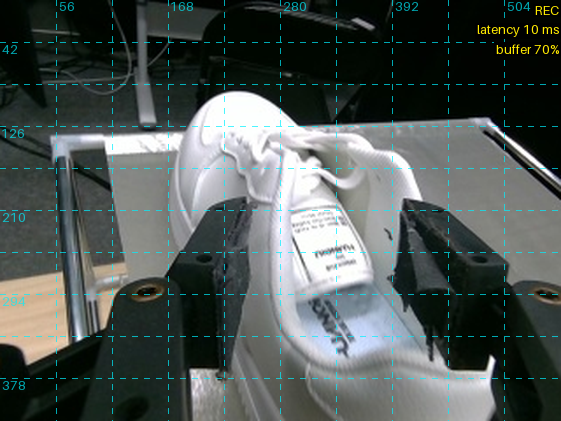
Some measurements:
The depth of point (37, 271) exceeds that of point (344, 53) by 0.210 meters.
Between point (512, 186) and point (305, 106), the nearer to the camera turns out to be point (512, 186).
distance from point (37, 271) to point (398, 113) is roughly 1.438 meters
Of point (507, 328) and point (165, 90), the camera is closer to point (507, 328).
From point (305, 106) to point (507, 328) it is 1.229 meters.
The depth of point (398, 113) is 1.620 meters.
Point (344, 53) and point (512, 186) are 0.619 meters apart.
